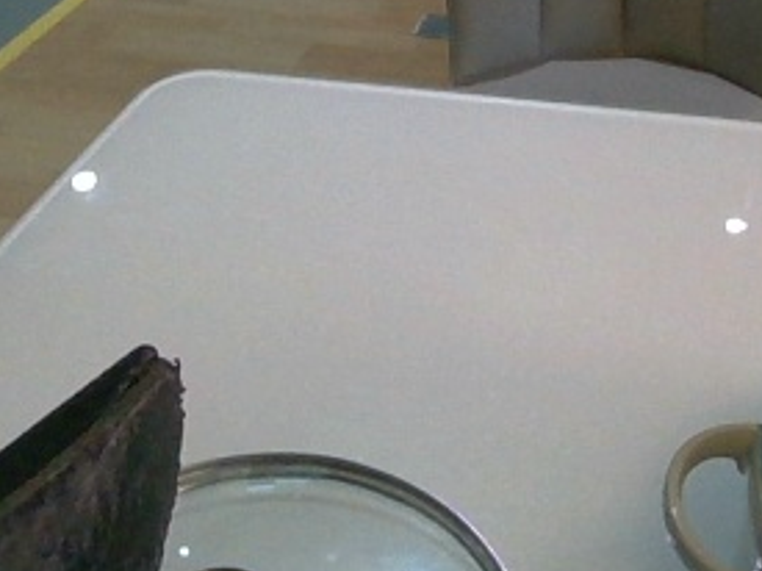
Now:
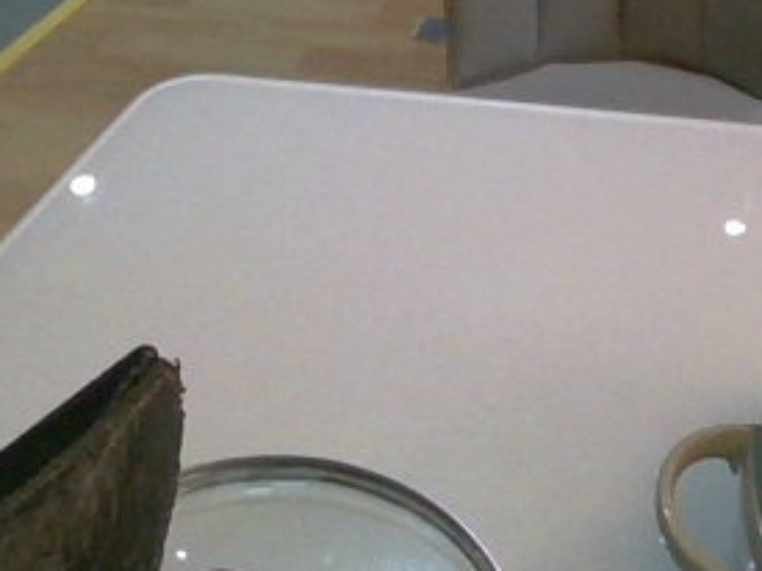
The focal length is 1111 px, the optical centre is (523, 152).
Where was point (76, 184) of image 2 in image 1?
[77, 180]
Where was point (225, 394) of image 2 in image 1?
[228, 392]
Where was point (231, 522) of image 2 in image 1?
[234, 519]
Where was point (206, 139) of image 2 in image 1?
[209, 136]
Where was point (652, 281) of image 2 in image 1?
[656, 279]
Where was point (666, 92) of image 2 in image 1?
[669, 90]
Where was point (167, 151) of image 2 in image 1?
[170, 147]
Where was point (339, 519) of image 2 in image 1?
[343, 517]
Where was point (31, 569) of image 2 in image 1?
on the gripper
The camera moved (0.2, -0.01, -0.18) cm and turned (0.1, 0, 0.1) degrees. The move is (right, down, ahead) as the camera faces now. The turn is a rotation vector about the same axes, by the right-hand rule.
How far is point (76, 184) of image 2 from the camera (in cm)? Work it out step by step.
Same point in image 1: (77, 180)
Lens distortion: small
With the camera's turn undone = (77, 180) rotated by (-0.1, 0, -0.1) degrees = (77, 183)
Shift in x = 77 - 76 = 1 px, too small to triangulate
Depth ≈ 76.1 cm
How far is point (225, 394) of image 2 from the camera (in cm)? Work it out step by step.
Same point in image 1: (228, 392)
Lens distortion: small
With the camera's turn undone = (228, 392) rotated by (-0.1, 0, -0.1) degrees = (228, 395)
Shift in x = 228 - 225 = 3 px, too small to triangulate
Depth ≈ 58.8 cm
